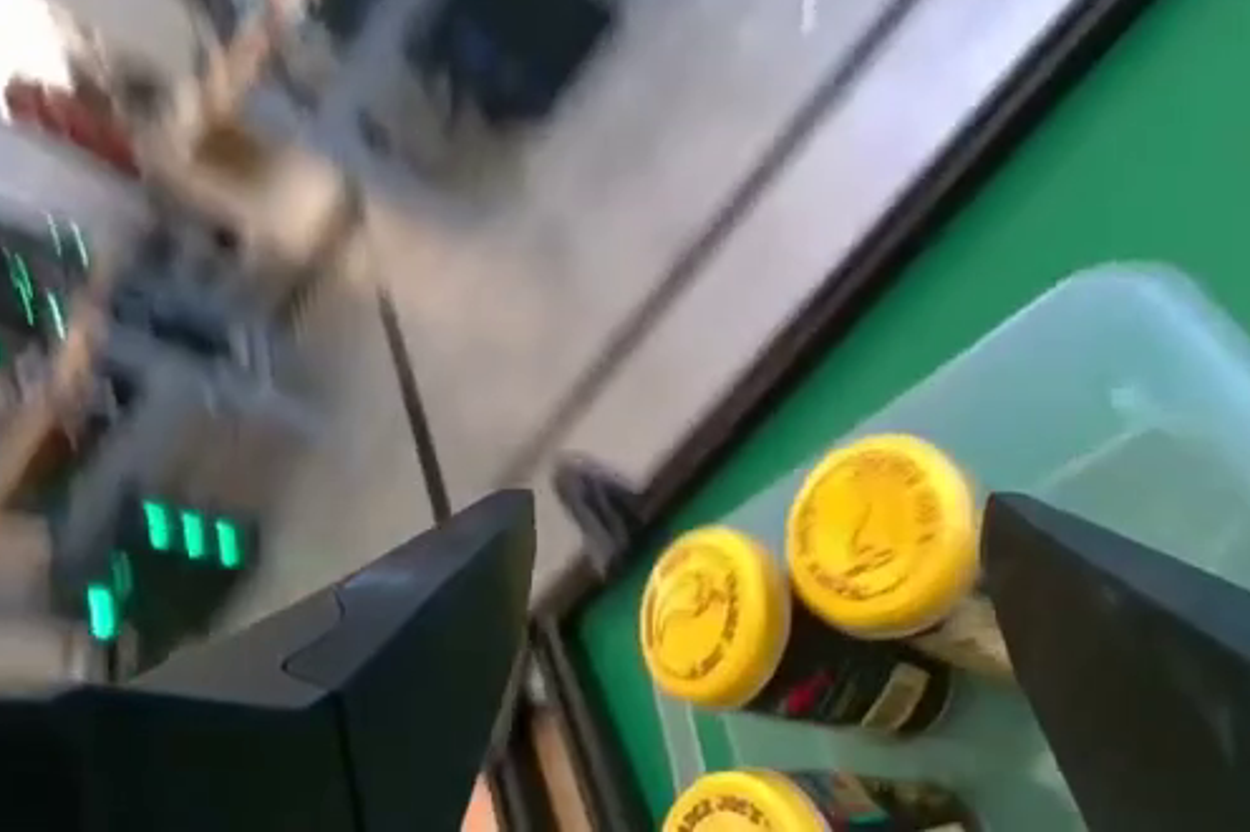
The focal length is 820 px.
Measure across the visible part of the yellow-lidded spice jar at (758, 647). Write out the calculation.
True size ≈ 9.0 cm
Opposite edges: (650, 576), (886, 732)
Apparent size = sqrt((886 - 650)^2 + (732 - 576)^2) = 283 px
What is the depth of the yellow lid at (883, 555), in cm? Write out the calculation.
True size ≈ 4.9 cm
Opposite edges: (883, 437), (883, 636)
Apparent size = 636 - 437 = 199 px
Distance from the camera = focal length * true size / apparent size = 820 * 4.9 / 199 = 20.2 cm
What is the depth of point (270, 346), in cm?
319.8
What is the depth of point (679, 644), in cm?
23.2
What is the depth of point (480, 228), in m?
2.647
